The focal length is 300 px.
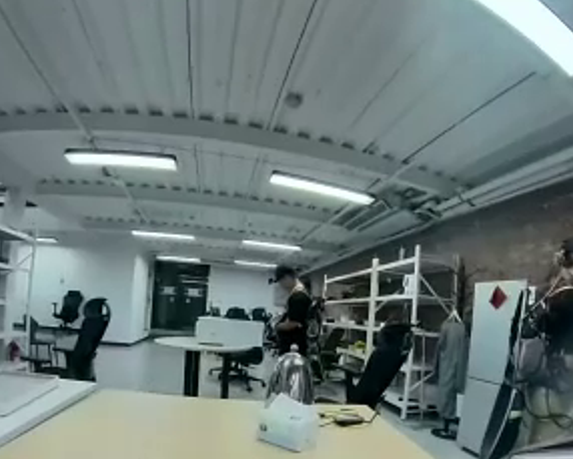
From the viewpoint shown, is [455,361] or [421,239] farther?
[421,239]

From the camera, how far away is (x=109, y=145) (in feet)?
10.511

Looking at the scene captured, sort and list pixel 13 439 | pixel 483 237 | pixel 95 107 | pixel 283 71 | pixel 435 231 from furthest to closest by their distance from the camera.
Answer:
pixel 435 231 > pixel 483 237 > pixel 95 107 > pixel 283 71 > pixel 13 439

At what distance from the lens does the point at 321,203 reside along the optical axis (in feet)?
15.408

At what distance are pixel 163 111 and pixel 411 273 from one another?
3337 mm

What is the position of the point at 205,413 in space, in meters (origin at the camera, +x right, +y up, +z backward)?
(-0.247, -0.528, -0.754)

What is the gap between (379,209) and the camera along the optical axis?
4003mm

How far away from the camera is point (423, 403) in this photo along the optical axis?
2.673 m

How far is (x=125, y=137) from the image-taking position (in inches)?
121.37

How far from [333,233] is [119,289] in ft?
12.148

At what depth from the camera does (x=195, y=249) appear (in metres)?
5.124

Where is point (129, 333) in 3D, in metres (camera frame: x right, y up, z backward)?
(-2.632, -1.588, -4.456)

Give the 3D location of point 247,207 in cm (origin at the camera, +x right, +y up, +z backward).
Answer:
(-57.7, 33.7, -462.6)

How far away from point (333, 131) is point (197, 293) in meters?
3.507

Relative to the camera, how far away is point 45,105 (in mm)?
2480

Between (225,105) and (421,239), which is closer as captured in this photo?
(225,105)

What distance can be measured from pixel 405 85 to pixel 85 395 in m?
2.688

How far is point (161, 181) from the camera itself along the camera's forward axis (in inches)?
165.99

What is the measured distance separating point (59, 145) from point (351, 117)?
3.166 metres

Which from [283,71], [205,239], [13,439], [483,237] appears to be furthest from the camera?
[205,239]

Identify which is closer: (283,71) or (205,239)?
(283,71)

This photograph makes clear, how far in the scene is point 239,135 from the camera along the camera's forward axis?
2921 millimetres

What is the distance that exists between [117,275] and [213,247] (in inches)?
67.07
